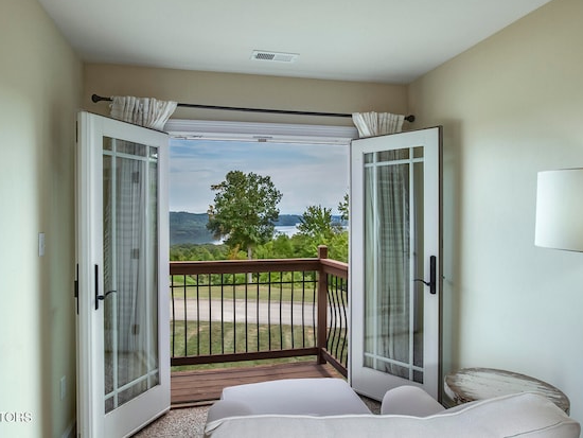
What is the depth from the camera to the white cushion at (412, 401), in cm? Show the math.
Opposite edges: (381, 404), (445, 408)
Actual size across the line of sight: about 25.3 cm
Size in pixels = sqrt((445 - 381)^2 + (408 - 404)^2) = 64 px
Focal length: about 420 px
Depth = focal length * actual size / size in pixels = 420 * 25.3 / 64 = 166.0 cm
